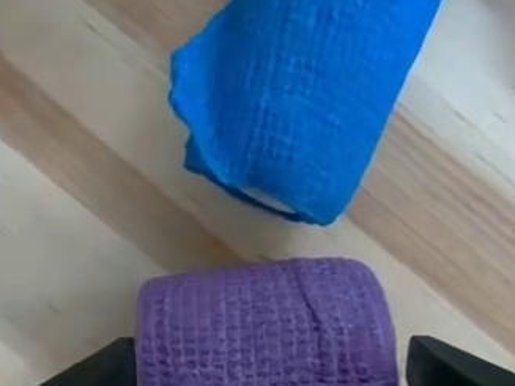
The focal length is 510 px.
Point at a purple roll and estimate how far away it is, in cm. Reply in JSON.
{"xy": [265, 341], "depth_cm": 9.9}
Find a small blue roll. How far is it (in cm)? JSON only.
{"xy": [290, 73], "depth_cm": 10.3}
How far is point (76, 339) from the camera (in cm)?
14.1
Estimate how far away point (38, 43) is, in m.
0.140
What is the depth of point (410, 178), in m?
0.146
